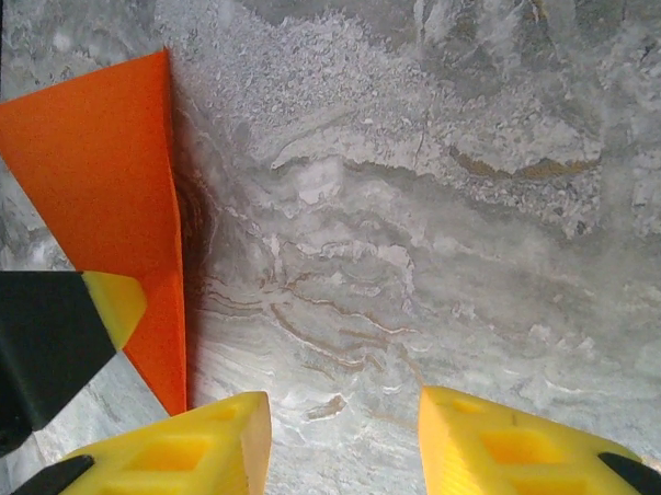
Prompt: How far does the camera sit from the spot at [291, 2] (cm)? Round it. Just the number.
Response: 16

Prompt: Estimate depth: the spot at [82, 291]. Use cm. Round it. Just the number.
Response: 17

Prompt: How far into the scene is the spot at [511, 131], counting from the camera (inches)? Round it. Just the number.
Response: 5

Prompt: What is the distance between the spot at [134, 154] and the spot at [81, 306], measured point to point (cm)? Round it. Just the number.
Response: 9

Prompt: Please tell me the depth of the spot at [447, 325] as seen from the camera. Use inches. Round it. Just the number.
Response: 5

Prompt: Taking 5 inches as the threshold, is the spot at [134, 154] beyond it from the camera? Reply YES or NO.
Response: YES.

